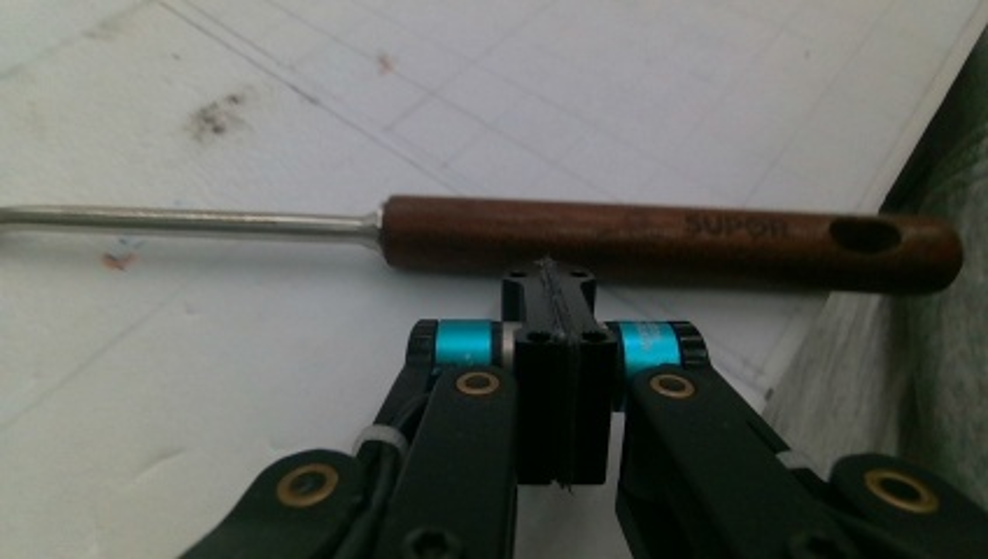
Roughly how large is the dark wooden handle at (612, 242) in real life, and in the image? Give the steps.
Physical size ≈ 13.3 cm
Edge pixels: (381, 233), (960, 257)
Size in the image = sqrt((960 - 381)^2 + (257 - 233)^2) = 579 px
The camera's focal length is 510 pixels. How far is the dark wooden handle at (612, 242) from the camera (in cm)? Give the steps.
Depth = focal length * physical size / size in the image = 510 * 13.3 / 579 = 11.7 cm
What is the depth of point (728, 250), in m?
0.12
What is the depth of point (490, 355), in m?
0.08
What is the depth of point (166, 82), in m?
0.17
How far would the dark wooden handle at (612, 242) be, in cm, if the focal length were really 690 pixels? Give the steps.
Depth = focal length * physical size / size in the image = 690 * 13.3 / 579 = 15.8 cm
